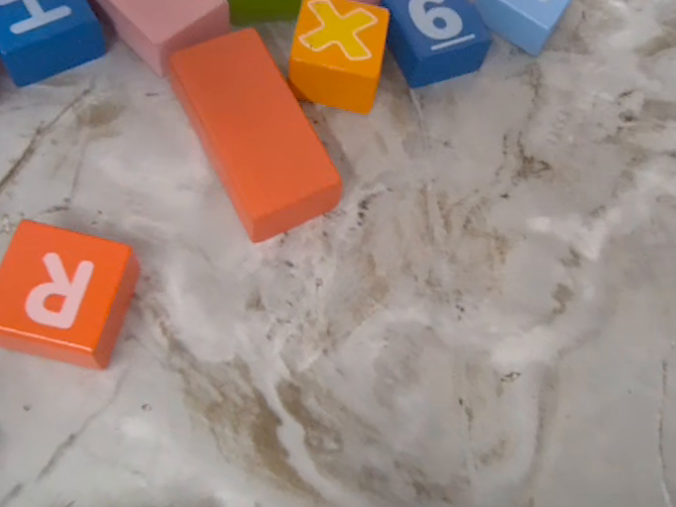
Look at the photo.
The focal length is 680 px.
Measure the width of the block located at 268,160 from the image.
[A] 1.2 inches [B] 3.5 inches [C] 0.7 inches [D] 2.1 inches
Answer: [A]
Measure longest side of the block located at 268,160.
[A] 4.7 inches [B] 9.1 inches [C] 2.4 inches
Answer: [C]
